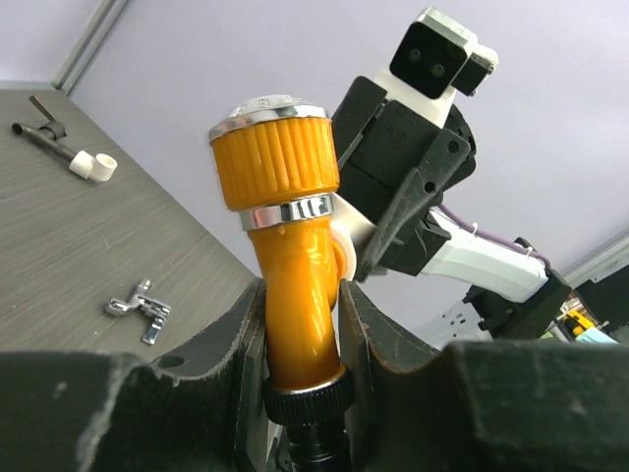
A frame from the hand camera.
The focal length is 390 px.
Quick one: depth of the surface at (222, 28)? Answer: 73 centimeters
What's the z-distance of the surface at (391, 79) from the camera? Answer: 26 centimeters
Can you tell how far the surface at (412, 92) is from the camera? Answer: 26 centimeters
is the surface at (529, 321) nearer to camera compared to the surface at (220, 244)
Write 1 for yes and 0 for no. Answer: 1
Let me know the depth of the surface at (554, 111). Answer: 69 centimeters
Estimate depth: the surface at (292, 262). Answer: 11 centimeters
